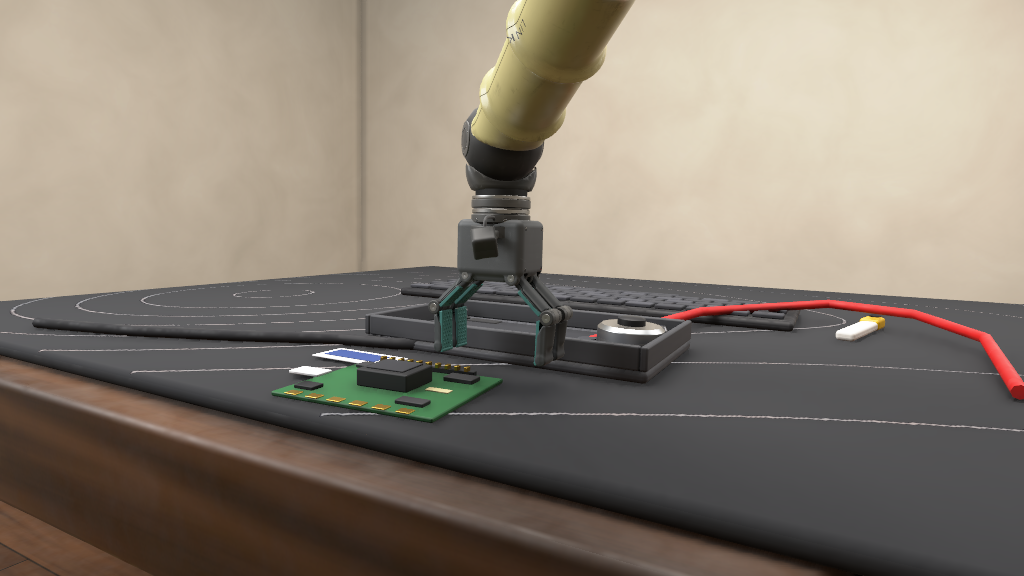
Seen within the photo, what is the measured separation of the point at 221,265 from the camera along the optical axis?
8.824ft

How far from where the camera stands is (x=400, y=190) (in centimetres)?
331.6

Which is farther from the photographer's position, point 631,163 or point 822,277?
point 631,163

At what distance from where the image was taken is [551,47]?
1.453ft

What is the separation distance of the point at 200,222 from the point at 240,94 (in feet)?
2.04

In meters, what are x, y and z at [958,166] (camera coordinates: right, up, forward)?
(1.598, 0.435, 2.136)

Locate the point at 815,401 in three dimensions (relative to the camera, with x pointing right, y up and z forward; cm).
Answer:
(30.7, -11.5, 60.3)

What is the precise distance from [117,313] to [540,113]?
90.5cm

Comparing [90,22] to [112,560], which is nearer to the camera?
[112,560]

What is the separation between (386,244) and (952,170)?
2.62 m

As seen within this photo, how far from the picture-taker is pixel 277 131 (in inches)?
114.41

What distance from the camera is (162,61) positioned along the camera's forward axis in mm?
2393

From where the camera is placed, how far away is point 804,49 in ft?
7.66

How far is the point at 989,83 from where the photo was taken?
2.08 m

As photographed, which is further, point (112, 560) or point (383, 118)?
point (383, 118)

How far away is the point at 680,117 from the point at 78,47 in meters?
2.32

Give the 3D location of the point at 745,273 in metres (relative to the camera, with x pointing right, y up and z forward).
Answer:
(0.979, 0.061, 2.503)

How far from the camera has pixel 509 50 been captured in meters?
0.48

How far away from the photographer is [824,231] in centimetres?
235.2

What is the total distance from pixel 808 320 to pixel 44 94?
8.082ft

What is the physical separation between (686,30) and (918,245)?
125.2 centimetres

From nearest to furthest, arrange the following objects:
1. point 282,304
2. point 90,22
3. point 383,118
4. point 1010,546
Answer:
point 1010,546 → point 282,304 → point 90,22 → point 383,118

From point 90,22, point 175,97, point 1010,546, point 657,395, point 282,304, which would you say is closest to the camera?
point 1010,546
